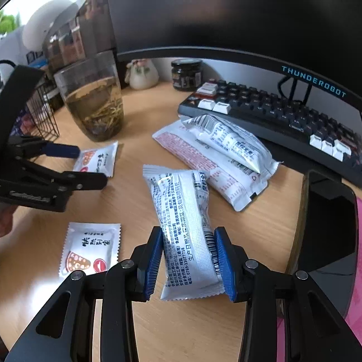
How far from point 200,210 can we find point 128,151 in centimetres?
13.8

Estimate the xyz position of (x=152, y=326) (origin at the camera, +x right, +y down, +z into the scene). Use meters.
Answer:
(-0.022, 0.106, 0.091)

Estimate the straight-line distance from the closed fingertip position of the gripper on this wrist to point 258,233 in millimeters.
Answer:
60

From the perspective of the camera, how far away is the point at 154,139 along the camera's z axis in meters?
0.22

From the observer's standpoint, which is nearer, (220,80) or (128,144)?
(128,144)

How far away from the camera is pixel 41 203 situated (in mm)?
102

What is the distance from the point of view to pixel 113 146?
0.709 feet

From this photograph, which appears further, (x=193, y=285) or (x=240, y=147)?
(x=240, y=147)

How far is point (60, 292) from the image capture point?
50 millimetres

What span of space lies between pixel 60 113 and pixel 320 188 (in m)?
0.56

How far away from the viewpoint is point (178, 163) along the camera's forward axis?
0.19 meters

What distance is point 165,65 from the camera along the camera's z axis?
341 millimetres

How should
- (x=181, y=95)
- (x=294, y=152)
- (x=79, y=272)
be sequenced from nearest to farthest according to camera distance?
(x=79, y=272) → (x=294, y=152) → (x=181, y=95)

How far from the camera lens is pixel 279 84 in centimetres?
19.6

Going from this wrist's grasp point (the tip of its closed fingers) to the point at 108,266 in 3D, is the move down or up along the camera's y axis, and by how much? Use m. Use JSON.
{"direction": "down", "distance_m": 0.029}

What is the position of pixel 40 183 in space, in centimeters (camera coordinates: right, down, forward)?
(-10.8, 0.0, 9.9)

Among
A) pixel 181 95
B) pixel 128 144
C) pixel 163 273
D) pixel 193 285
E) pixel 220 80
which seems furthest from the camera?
pixel 181 95

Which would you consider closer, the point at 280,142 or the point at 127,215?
the point at 127,215

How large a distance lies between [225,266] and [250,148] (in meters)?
0.11

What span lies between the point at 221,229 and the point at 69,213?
0.16 m

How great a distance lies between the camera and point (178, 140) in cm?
20.3

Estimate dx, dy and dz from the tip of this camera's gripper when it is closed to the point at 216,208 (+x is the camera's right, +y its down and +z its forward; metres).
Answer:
(0.027, -0.017, 0.022)

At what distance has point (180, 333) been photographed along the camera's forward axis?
0.09 m

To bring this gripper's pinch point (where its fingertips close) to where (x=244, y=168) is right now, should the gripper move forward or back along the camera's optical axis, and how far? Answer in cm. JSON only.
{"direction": "forward", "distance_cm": 3.4}

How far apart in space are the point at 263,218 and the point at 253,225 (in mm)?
13

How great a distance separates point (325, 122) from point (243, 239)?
8.96 inches

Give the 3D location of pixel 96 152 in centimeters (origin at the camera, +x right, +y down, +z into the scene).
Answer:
(-11.2, -3.9, 20.8)
